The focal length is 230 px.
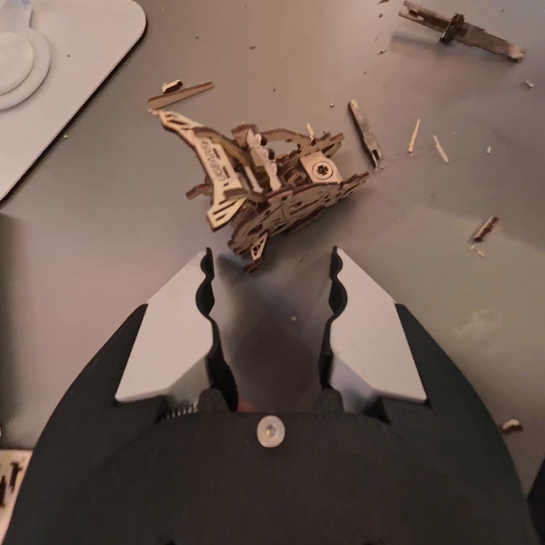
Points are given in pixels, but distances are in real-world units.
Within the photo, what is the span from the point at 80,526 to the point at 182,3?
0.329 meters

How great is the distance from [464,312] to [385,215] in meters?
0.076

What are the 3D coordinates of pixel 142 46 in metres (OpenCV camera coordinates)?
(-0.112, -0.196, 0.198)

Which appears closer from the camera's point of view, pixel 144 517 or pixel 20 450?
pixel 144 517

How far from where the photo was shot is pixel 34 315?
16.2cm

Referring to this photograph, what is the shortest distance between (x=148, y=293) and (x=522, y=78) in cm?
30.4

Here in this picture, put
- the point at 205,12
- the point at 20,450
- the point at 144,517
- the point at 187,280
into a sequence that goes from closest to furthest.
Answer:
the point at 144,517, the point at 187,280, the point at 20,450, the point at 205,12

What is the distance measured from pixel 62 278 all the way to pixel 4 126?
147mm

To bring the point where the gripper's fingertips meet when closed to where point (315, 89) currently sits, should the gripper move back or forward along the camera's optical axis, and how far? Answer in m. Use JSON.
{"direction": "forward", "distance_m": 0.024}

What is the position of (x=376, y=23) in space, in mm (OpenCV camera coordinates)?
(83, -197, 181)

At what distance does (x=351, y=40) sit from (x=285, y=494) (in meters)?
0.270

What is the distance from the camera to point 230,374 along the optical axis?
0.144m

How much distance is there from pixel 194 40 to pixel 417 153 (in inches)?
8.14

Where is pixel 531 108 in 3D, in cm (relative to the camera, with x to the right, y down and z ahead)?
(17.9, -11.3, 15.8)

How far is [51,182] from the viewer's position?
181 millimetres

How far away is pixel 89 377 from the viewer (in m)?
0.064

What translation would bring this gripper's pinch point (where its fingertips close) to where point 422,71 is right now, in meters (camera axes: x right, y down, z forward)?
(0.111, -0.134, 0.019)

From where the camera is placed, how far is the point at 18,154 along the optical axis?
0.185m

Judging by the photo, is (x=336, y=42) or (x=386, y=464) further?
(x=336, y=42)

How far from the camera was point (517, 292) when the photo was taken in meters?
0.138

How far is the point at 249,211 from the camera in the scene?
0.114 metres

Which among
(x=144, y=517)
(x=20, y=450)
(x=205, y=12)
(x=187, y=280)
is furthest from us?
(x=205, y=12)

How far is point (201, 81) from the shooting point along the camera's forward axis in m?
0.186

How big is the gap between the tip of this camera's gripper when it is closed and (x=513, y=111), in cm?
19.2

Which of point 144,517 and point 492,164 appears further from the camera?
point 492,164

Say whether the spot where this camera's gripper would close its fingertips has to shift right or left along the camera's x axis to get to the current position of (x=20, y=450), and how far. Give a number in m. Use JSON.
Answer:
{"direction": "left", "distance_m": 0.157}

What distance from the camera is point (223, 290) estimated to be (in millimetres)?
154
